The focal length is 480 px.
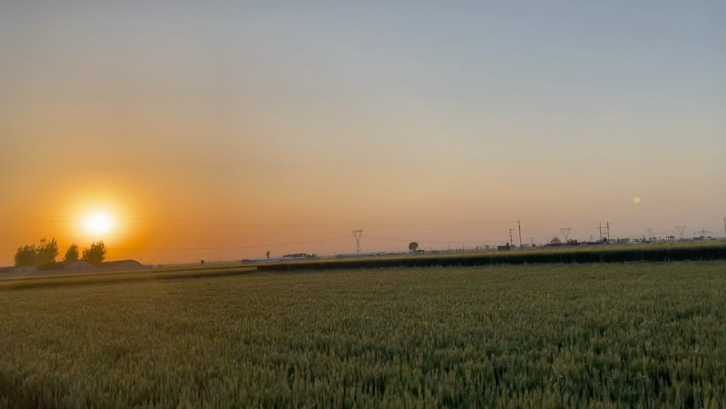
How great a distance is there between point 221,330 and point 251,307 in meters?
6.27

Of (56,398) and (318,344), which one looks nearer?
(56,398)

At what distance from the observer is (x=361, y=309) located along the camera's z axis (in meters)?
16.4

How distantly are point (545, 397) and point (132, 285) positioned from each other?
150 feet

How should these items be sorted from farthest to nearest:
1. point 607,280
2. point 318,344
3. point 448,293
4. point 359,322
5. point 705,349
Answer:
point 607,280 → point 448,293 → point 359,322 → point 318,344 → point 705,349

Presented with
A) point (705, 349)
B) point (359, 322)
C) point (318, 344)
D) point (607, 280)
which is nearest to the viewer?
point (705, 349)

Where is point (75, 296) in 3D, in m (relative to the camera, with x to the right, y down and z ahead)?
(-19.87, 6.32, 32.91)

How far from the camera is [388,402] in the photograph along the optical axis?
560cm

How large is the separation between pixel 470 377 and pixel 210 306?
15.4 meters

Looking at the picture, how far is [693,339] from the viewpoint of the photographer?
9.26 meters

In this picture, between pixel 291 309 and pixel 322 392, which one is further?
pixel 291 309

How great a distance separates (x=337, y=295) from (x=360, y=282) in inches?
416

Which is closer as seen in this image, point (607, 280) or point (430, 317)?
point (430, 317)

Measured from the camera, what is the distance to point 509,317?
13000mm

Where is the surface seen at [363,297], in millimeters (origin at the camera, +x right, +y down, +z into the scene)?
(16, 4223, 21656)

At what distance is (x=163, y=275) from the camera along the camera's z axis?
208 ft

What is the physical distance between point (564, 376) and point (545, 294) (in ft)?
45.1

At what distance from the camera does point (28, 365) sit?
889cm

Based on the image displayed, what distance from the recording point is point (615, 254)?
50094mm

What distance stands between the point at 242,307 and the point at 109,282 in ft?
143

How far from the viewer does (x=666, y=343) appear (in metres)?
8.70

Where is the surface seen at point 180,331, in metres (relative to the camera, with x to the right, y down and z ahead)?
(-5.03, 3.50, 13.12)

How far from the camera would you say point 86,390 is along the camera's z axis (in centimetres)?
672
